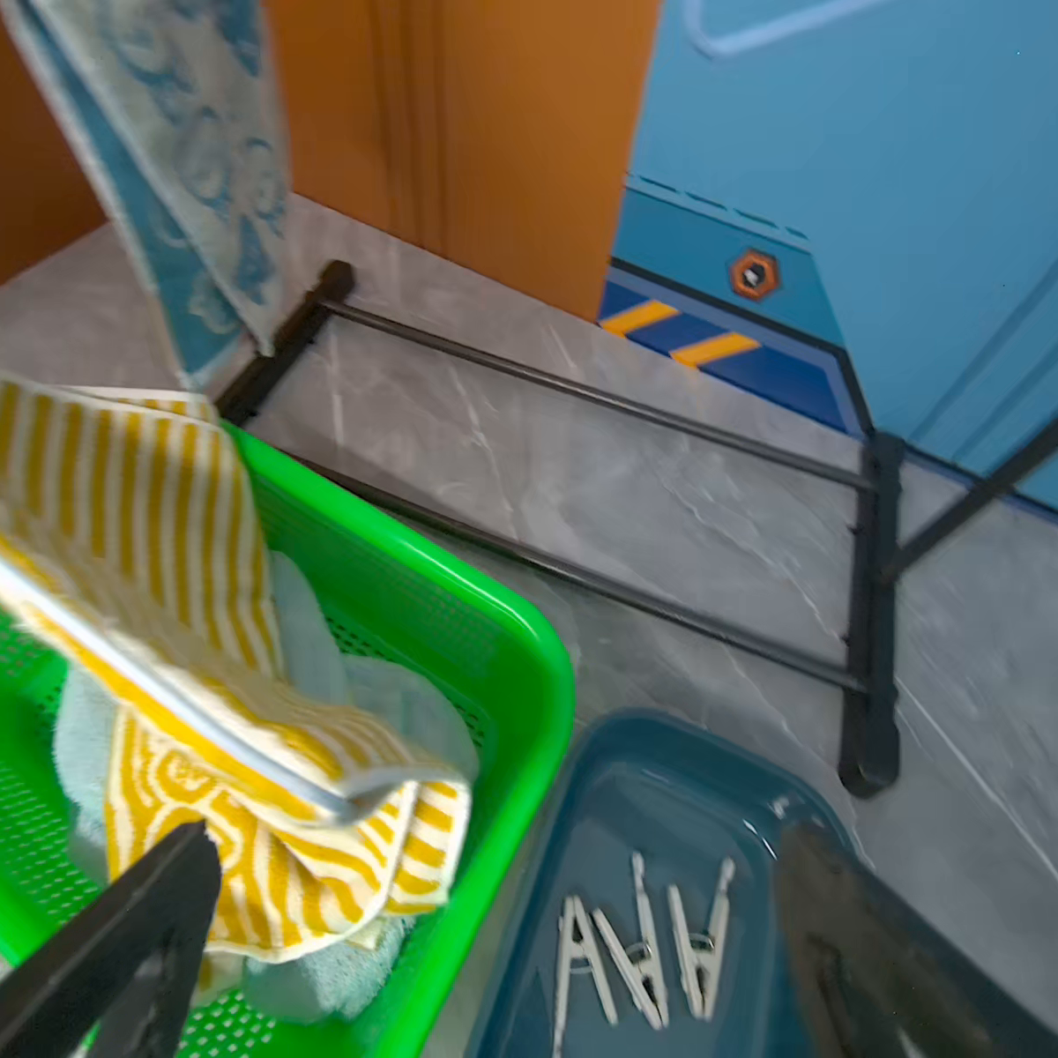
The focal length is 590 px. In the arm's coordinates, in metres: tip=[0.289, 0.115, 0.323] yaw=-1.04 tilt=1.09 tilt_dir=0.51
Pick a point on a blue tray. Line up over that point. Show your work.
Blue tray: at (663, 791)
Going straight down, the gripper lands at: (482, 932)
Gap right in the image ≈ 0.119 m
Gap up in the image ≈ 0.078 m
Image right, in the arm's axes = (cos(yaw), sin(yaw)) = (cos(-1.04), sin(-1.04)) = (0.506, -0.862)
Image up, in the arm's axes = (-sin(yaw), cos(yaw)) = (0.862, 0.506)
Move = gap right × image right + gap up × image up = 0.119 × (0.506, -0.862) + 0.078 × (0.862, 0.506) = (0.127, -0.063) m
Goal = tip + move = (0.289, 0.115) + (0.127, -0.063) = (0.416, 0.052) m
Distance to move = √(0.127² + (-0.063)²) = 0.142 m
Lined up to begin with (within 0.02 m)? 0.142 ≥ 0.02, so no
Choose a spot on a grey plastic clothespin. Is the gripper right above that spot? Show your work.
Grey plastic clothespin: at (698, 945)
Going straight down, the gripper lands at: (482, 932)
Gap right in the image ≈ 0.128 m
Gap up in the image ≈ -0.001 m
Image right, in the arm's axes = (cos(yaw), sin(yaw)) = (cos(-1.04), sin(-1.04)) = (0.506, -0.862)
Image up, in the arm's axes = (-sin(yaw), cos(yaw)) = (0.862, 0.506)
Move = gap right × image right + gap up × image up = 0.128 × (0.506, -0.862) + (-0.001) × (0.862, 0.506) = (0.064, -0.111) m
Goal = tip + move = (0.289, 0.115) + (0.064, -0.111) = (0.353, 0.004) m
Distance to move = √(0.064² + (-0.111)²) = 0.128 m
Lined up (within 0.02 m)? 0.128 ≥ 0.02, so no
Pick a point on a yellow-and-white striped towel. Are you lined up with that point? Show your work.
Yellow-and-white striped towel: at (98, 487)
Going straight down, the gripper lands at: (482, 932)
Gap right in the image ≈ -0.217 m
Gap up in the image ≈ 0.189 m
Image right, in the arm's axes = (cos(yaw), sin(yaw)) = (cos(-1.04), sin(-1.04)) = (0.506, -0.862)
Image up, in the arm's axes = (-sin(yaw), cos(yaw)) = (0.862, 0.506)
Move = gap right × image right + gap up × image up = -0.217 × (0.506, -0.862) + 0.189 × (0.862, 0.506) = (0.053, 0.283) m
Goal = tip + move = (0.289, 0.115) + (0.053, 0.283) = (0.342, 0.398) m
Distance to move = √(0.053² + 0.283²) = 0.288 m
Lined up (within 0.02 m)? 0.288 ≥ 0.02, so no
